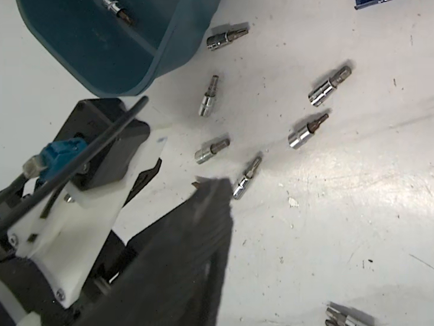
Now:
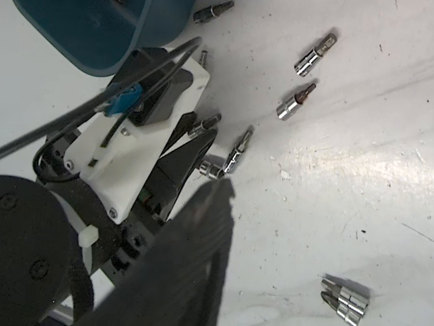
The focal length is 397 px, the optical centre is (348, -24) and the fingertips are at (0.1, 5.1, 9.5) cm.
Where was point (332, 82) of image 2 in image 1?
[345, 113]
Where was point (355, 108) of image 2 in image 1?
[367, 139]
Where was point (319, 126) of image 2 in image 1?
[329, 156]
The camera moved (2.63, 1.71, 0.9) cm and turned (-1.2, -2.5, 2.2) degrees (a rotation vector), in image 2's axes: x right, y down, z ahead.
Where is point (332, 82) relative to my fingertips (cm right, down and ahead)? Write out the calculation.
Same point in image 1: (345, 113)
Lens distortion: small
With the camera's turn undone = (345, 113) rotated by (1.2, 2.5, -2.2) degrees = (367, 104)
Disparity in x = 367 - 332 = 35 px
Pixels from centre = 367 - 348 = 19 px
Depth = (focal length × move right - pixels from centre × move ahead) / disparity = (397 × 2.63 - 19 × 0.9) / 35 = (1044.11 - 17.1) / 35 = 1027.01 / 35 = 29.3 cm
Right of the camera ≈ -1.2 cm
Down from the camera ≈ 7.4 cm
From the fingertips = (right, down, depth) - fingertips = (-1.2, 7.4, 29.3) - (0.1, 5.1, 9.5) = (-1.3, 2.3, 19.8) cm
Between the fingers? no
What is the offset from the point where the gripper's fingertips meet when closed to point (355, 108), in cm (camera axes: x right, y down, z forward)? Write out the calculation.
Same point in image 1: (367, 139)
Lens distortion: small
With the camera's turn undone = (367, 139) rotated by (1.2, 2.5, -2.2) degrees = (390, 129)
Disparity in x = 390 - 355 = 35 px
Pixels from centre = 390 - 348 = 42 px
Depth = (focal length × move right - pixels from centre × move ahead) / disparity = (397 × 2.63 - 42 × 0.9) / 35 = (1044.11 - 37.8) / 35 = 1006.31 / 35 = 28.8 cm
Right of the camera ≈ 0.5 cm
Down from the camera ≈ 9.0 cm
From the fingertips = (right, down, depth) - fingertips = (0.5, 9.0, 28.8) - (0.1, 5.1, 9.5) = (0.4, 3.9, 19.3) cm
Between the fingers? no
